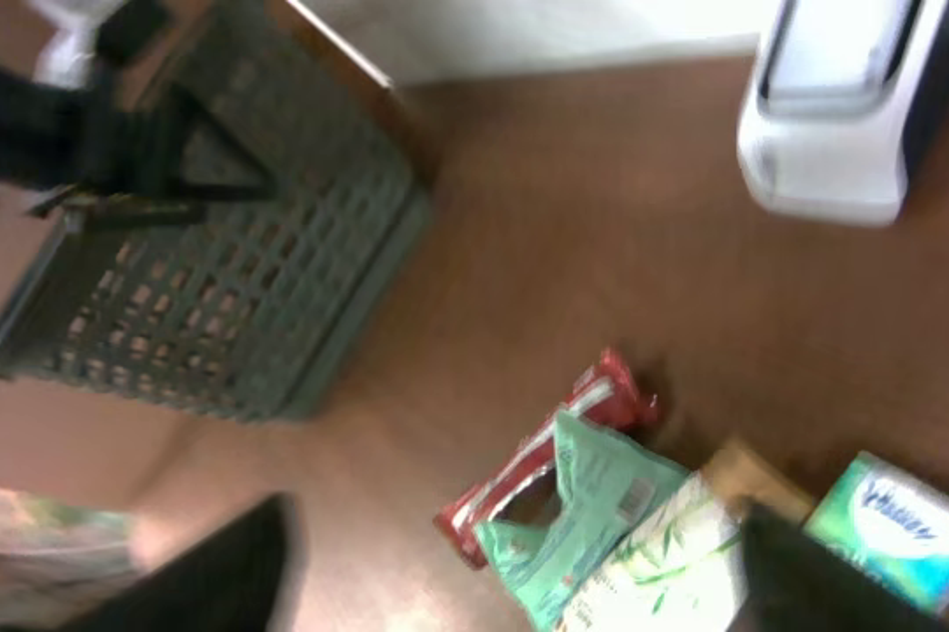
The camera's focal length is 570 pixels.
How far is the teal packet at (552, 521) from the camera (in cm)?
33.0
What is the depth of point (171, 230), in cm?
50.7
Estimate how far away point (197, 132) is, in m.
0.492
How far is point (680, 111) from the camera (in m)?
0.476
